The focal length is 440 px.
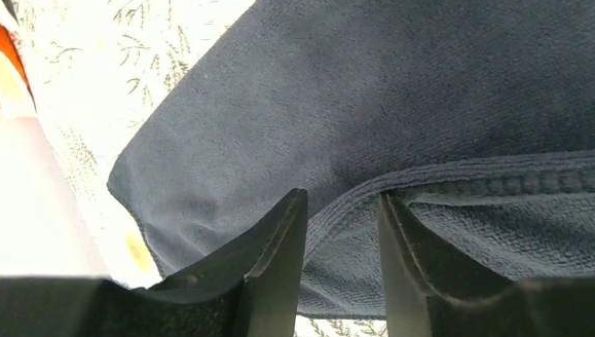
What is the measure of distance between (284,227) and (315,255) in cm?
10.2

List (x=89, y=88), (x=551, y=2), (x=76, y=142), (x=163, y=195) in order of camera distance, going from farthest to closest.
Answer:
(x=76, y=142) → (x=89, y=88) → (x=163, y=195) → (x=551, y=2)

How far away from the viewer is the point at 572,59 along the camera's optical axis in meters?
0.102

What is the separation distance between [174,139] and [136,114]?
72mm

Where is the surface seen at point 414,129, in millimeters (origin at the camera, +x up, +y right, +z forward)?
(13, 39, 145)

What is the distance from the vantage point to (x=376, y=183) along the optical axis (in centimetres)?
15.2

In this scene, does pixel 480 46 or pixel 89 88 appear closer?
pixel 480 46

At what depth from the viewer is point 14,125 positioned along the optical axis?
531mm

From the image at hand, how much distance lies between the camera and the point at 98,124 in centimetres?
37.4

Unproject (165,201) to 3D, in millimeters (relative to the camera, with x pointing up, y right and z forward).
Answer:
(-21, -84, 301)

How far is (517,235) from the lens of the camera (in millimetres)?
129

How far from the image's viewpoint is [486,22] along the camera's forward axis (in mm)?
115

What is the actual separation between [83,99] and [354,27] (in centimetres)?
30.0

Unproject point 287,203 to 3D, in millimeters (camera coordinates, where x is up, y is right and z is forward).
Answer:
(-10, -3, 130)

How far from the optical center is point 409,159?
150 millimetres

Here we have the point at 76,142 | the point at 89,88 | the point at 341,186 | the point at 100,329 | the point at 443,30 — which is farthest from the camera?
the point at 76,142

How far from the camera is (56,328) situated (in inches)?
1.36

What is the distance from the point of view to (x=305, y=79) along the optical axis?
6.82 inches

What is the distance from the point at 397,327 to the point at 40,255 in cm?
54.6

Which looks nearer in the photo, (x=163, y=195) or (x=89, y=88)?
(x=163, y=195)

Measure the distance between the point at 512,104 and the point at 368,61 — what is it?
51mm

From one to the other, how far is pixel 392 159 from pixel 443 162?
20 millimetres

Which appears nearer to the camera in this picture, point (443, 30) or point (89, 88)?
point (443, 30)
